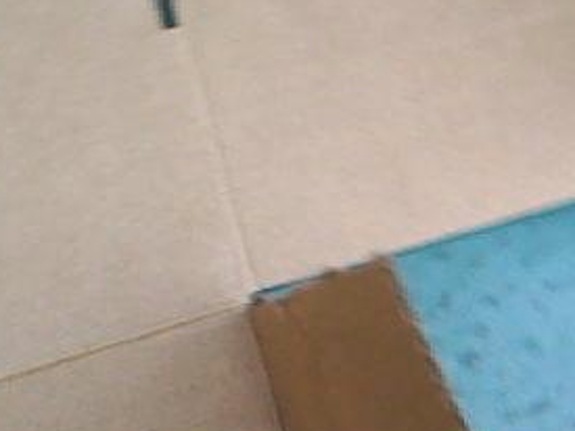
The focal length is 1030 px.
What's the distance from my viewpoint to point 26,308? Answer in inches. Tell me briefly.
The camera is 8.2 in from point 26,308.
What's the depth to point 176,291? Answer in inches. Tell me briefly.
About 8.4 in.
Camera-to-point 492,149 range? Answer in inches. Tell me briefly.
8.9 in from the camera.
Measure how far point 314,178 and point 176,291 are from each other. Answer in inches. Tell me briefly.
1.5 in or so.
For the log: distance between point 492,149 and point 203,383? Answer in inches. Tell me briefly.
~3.2 in
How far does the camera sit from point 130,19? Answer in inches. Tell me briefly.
It's roughly 8.8 in from the lens.
